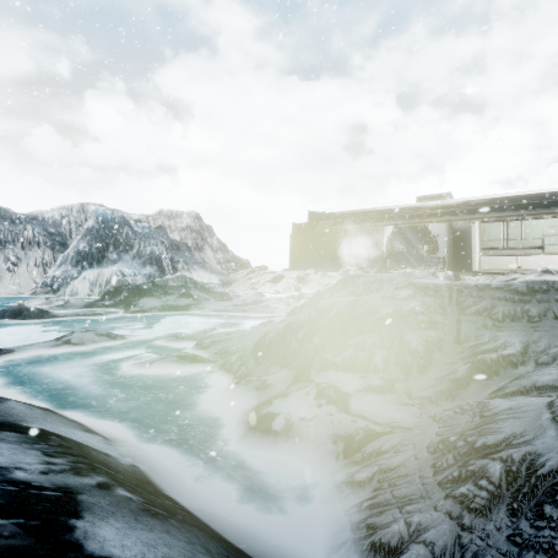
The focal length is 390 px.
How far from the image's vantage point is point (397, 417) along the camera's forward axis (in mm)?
3720

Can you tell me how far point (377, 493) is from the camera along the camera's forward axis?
2787 mm

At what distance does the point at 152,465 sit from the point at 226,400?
1.58 metres

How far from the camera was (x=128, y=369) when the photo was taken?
6.55 meters

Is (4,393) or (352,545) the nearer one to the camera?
(352,545)

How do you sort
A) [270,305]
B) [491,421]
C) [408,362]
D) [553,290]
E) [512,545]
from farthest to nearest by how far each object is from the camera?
[270,305]
[553,290]
[408,362]
[491,421]
[512,545]

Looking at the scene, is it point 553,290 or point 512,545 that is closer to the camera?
point 512,545

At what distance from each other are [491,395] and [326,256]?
24.4 metres

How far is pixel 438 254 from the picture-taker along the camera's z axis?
21.3 metres

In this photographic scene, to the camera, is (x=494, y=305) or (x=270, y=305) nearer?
(x=494, y=305)

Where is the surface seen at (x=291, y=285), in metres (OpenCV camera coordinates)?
(0.73, 0.32, 21.18)

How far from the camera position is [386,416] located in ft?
12.3

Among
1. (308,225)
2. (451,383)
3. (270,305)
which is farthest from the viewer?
(308,225)

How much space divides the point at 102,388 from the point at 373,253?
21171 mm

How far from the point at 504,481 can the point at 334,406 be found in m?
1.88

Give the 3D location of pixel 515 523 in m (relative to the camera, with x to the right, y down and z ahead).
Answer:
(1.26, 1.29, 2.06)

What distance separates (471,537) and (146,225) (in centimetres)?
2873

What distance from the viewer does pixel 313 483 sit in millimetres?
3286

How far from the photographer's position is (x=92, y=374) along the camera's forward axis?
701 cm

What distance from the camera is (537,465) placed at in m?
2.22

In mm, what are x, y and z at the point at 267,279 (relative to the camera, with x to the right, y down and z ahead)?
(-585, -11, 23601)

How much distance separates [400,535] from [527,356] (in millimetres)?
2715

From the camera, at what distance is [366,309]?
5695 millimetres
